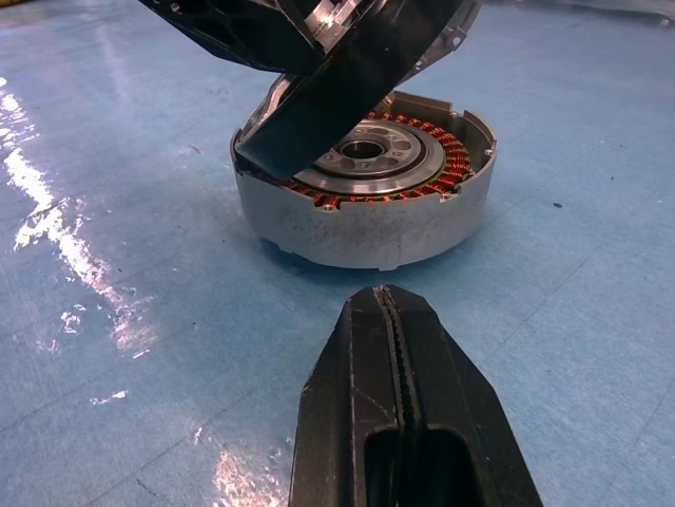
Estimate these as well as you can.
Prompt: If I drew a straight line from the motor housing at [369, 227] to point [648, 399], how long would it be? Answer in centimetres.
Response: 8.9 cm

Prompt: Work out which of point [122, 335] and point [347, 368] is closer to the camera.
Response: point [347, 368]

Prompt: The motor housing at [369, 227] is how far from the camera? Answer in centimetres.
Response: 13.1 cm

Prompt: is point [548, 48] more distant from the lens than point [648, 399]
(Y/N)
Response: Y

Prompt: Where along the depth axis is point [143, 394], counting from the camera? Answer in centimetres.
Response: 11.5 cm

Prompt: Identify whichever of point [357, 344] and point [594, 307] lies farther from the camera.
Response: point [594, 307]

